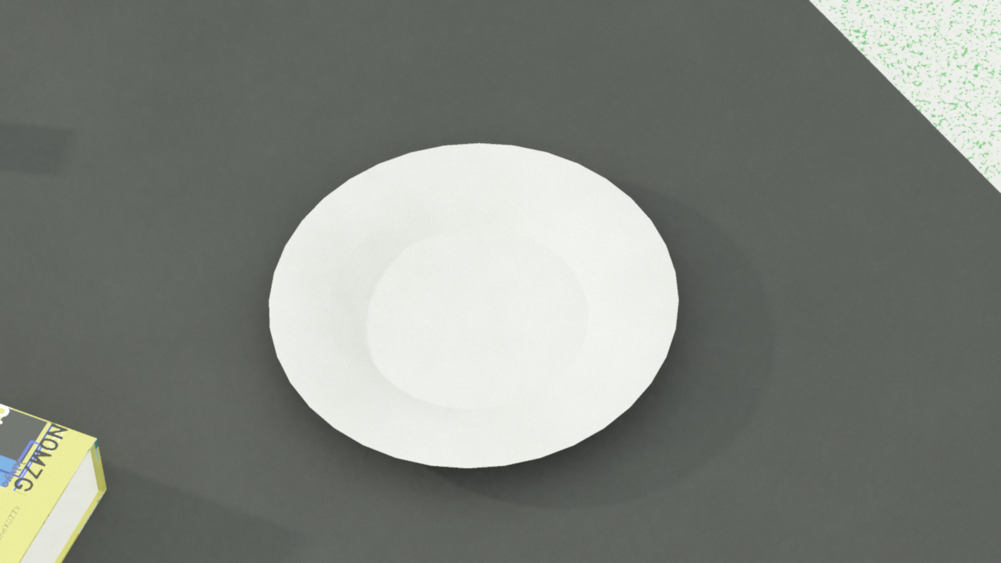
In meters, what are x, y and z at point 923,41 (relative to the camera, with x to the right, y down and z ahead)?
(0.289, -0.165, 2.709)

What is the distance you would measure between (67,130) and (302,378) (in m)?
0.164

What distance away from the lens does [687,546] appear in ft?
4.618

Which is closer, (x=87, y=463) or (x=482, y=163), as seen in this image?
(x=87, y=463)

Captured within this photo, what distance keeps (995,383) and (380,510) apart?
230 millimetres

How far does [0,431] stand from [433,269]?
180mm

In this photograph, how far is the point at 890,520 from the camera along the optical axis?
4.632 ft

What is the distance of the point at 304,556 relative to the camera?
141.0 cm

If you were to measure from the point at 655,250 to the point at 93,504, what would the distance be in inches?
9.01

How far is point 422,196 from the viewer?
1.496 meters

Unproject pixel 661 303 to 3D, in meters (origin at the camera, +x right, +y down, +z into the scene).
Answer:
(0.059, 0.008, 1.458)

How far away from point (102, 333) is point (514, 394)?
6.19 inches

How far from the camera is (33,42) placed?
156.5cm

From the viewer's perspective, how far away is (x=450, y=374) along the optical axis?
4.766 feet

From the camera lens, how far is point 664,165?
151.6 centimetres

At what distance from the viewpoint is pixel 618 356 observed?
1.447 metres

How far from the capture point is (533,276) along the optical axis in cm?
148.0

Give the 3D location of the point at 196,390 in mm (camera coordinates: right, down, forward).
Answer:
(-112, 40, 1457)

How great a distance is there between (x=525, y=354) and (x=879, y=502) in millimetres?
142
